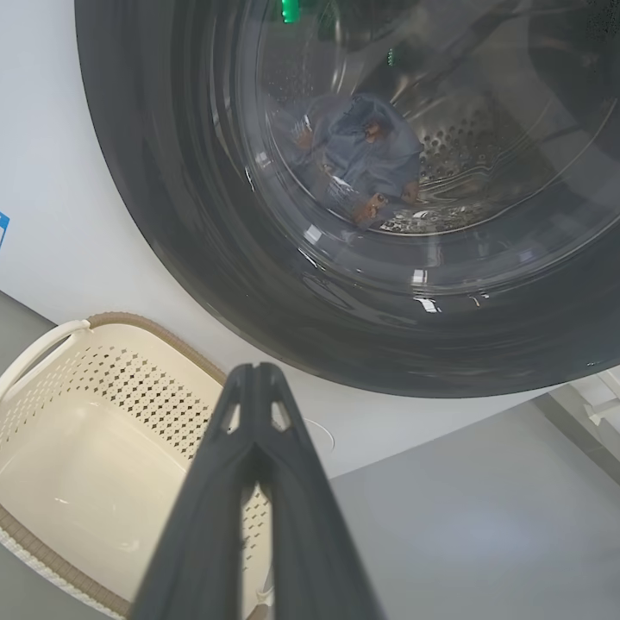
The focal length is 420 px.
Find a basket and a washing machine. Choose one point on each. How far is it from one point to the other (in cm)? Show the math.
Basket: pixel (90, 422), depth: about 48.4 cm
Washing machine: pixel (427, 198), depth: about 41.1 cm
Gap in the image plane: about 43.6 cm
Depth gap = 48.4 - 41.1 = 7.3 cm
Distance = sqrt(gap in the image plane^2 + depth gap^2) = sqrt(43.6^2 + 7.3^2) = 44.2 cm
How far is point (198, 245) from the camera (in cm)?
34.1
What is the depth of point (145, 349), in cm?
44.9
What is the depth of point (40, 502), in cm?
41.0
